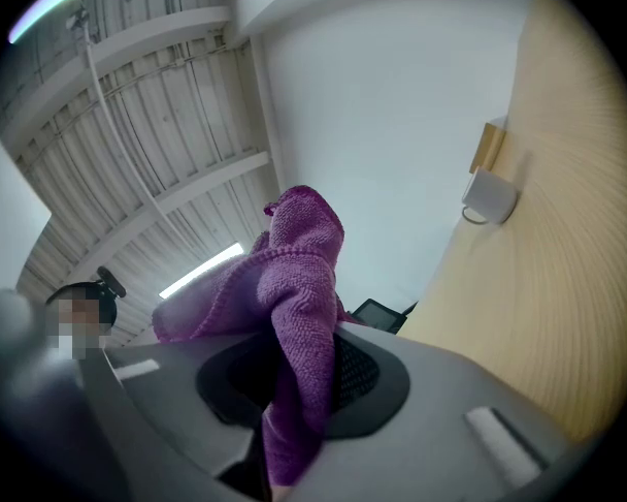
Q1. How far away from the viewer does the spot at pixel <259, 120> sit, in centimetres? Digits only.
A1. 123.6

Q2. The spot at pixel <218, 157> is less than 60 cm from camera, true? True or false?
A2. False

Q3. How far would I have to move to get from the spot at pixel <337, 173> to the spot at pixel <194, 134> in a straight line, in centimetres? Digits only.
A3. 146.4

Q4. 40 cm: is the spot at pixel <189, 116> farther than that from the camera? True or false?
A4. True

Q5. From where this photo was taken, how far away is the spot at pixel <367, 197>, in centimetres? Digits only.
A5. 109.9

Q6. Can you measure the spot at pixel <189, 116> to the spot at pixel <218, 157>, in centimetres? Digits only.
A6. 53.3

